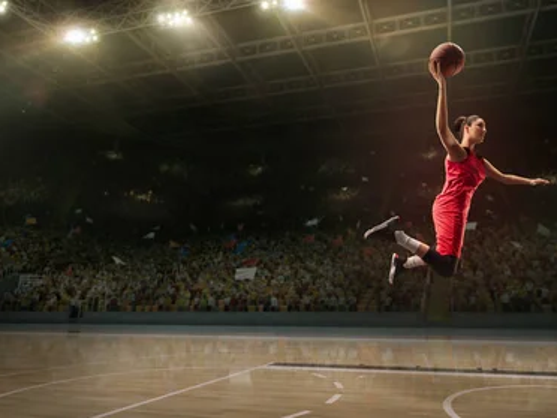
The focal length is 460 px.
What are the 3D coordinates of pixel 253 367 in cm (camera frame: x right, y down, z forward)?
(-34, 238, 697)

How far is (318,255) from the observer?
58.5ft

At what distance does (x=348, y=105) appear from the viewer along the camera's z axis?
57.3 ft

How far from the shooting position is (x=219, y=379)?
6.01 metres

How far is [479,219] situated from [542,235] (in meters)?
2.56

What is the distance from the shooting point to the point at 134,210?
74.0 ft

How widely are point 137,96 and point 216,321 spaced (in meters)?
8.88

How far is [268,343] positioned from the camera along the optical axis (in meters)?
10.2

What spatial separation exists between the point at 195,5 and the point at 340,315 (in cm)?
956

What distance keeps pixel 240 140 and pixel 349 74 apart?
7303 millimetres

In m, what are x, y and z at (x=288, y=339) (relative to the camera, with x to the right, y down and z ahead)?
(0.27, 3.14, 11.10)

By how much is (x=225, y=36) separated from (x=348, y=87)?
487 cm

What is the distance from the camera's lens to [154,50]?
14770 millimetres

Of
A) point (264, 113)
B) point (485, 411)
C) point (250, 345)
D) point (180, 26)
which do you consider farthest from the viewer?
point (264, 113)

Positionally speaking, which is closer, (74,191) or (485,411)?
(485,411)

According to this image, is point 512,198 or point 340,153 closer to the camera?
point 512,198

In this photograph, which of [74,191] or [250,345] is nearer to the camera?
[250,345]

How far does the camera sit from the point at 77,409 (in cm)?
451

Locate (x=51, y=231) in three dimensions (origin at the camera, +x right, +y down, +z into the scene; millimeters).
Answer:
(-9713, 980, 21569)

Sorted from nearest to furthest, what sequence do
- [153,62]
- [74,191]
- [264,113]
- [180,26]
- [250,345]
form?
[250,345]
[180,26]
[153,62]
[264,113]
[74,191]

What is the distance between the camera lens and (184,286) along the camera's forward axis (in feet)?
56.9

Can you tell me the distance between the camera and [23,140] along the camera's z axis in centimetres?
2108

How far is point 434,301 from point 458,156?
1059cm
